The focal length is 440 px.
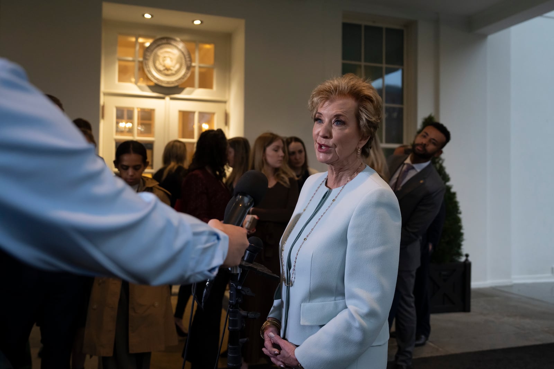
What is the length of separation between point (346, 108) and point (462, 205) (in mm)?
5378

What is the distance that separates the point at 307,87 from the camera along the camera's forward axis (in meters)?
5.95

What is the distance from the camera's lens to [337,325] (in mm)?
1380

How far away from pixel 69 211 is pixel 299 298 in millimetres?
1014

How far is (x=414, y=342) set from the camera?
3.37 metres

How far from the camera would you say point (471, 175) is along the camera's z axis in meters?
6.45

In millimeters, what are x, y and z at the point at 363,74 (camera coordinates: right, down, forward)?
(1254, -1610, 6461)

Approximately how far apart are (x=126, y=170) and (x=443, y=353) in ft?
9.73

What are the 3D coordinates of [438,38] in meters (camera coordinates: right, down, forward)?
(2.35, -2.11, 6.43)

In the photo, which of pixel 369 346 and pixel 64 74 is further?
pixel 64 74

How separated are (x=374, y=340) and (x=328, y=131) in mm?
744

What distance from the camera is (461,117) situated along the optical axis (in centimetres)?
644

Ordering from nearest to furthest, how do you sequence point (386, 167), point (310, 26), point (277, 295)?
point (277, 295) → point (386, 167) → point (310, 26)

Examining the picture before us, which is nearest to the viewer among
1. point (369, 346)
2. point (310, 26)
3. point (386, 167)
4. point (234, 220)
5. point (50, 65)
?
point (234, 220)

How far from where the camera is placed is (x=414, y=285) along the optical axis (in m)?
4.16

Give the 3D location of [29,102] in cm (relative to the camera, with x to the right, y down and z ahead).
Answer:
(-34, -11, 61)

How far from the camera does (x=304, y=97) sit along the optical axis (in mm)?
5930

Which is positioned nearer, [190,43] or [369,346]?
[369,346]

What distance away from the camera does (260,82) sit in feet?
18.9

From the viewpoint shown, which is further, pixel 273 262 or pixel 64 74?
pixel 64 74

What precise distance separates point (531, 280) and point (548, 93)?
2989 millimetres

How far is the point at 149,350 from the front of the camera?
2508 millimetres

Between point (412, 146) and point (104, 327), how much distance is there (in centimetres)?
278
